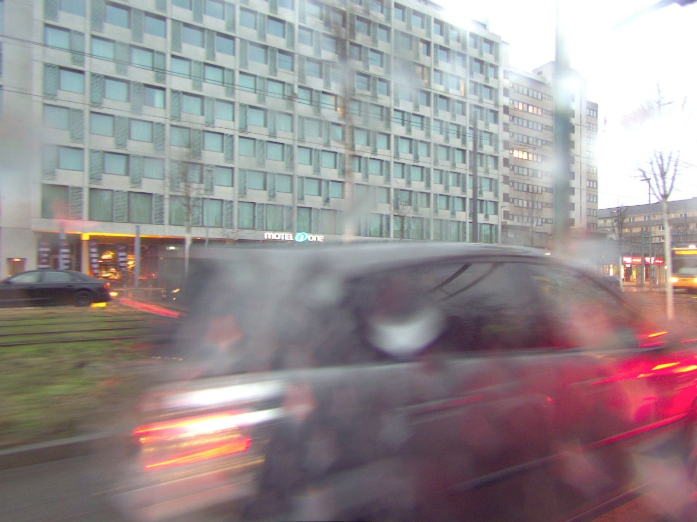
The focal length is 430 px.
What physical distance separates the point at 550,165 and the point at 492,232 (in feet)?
160

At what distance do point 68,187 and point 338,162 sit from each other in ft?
107

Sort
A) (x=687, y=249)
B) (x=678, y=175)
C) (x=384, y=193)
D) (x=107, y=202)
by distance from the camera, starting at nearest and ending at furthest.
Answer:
(x=678, y=175) < (x=687, y=249) < (x=107, y=202) < (x=384, y=193)

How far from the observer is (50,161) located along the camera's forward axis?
30385mm

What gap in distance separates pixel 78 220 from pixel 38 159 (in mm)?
4758

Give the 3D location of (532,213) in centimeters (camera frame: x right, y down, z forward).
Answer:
(1100, -276, 2627)

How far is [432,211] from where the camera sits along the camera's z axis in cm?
5026

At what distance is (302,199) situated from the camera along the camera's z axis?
41.2 m

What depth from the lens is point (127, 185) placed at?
33.1 metres

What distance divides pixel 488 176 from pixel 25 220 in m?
49.3

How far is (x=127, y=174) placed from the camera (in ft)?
109

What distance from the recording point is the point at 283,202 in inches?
1581

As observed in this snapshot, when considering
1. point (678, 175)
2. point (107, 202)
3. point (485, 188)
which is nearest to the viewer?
point (678, 175)

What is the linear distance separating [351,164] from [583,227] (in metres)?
81.6

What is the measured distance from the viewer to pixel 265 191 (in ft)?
129

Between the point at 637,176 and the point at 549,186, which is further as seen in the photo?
the point at 637,176

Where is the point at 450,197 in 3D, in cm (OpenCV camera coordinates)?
(1208, -728, 5157)

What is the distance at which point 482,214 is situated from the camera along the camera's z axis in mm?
54552

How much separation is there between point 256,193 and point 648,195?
104 ft

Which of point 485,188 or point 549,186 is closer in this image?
point 549,186

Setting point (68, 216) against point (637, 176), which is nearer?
point (637, 176)

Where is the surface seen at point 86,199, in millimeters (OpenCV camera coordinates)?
(-19831, -4499, 31671)

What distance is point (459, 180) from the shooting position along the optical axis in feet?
172
